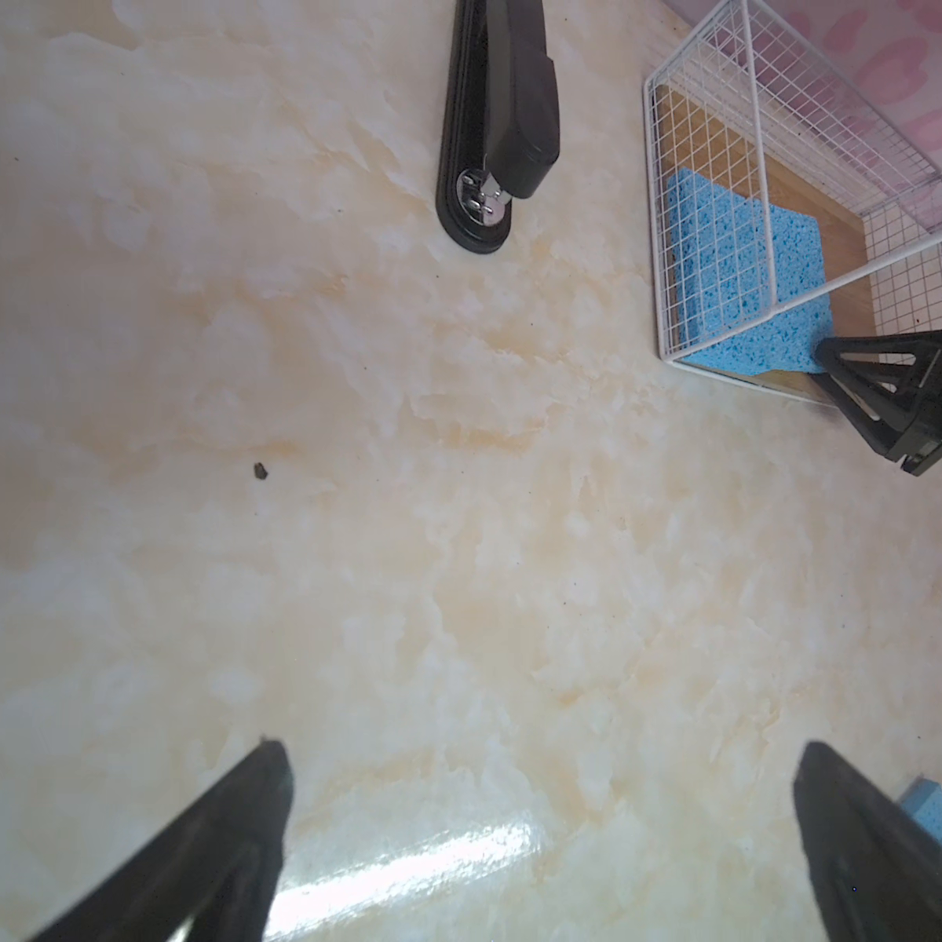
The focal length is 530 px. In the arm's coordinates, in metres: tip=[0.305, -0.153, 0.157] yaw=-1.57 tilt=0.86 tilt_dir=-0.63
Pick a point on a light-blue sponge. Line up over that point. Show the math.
Light-blue sponge: at (717, 240)
Spot straight below the gripper: (325, 670)
Gap right in the picture ≈ 0.228 m
Gap up in the picture ≈ 0.244 m
Picture right, in the arm's axes = (cos(yaw), sin(yaw)) = (cos(-1.57), sin(-1.57)) = (0.001, -1.000)
Picture up, in the arm's axes = (-sin(yaw), cos(yaw)) = (1.000, 0.001)
Move = gap right * picture right + gap up * picture up = 0.228 * (0.001, -1.000) + 0.244 * (1.000, 0.001) = (0.244, -0.228) m
Target = tip + move = (0.305, -0.153) + (0.244, -0.228) = (0.549, -0.381) m
Distance to move = sqrt(0.244^2 + (-0.228)^2) = 0.334 m
Lined up before moving (within 0.02 m)? 0.334 >= 0.02, so no
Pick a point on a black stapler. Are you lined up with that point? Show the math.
Black stapler: at (498, 155)
Spot straight below the gripper: (325, 670)
Gap right in the picture ≈ 0.047 m
Gap up in the picture ≈ 0.209 m
Picture right, in the arm's axes = (cos(yaw), sin(yaw)) = (cos(-1.57), sin(-1.57)) = (0.001, -1.000)
Picture up, in the arm's axes = (-sin(yaw), cos(yaw)) = (1.000, 0.001)
Move = gap right * picture right + gap up * picture up = 0.047 * (0.001, -1.000) + 0.209 * (1.000, 0.001) = (0.209, -0.047) m
Target = tip + move = (0.305, -0.153) + (0.209, -0.047) = (0.514, -0.200) m
Distance to move = sqrt(0.209^2 + (-0.047)^2) = 0.214 m
Lined up (within 0.02 m)? 0.214 >= 0.02, so no
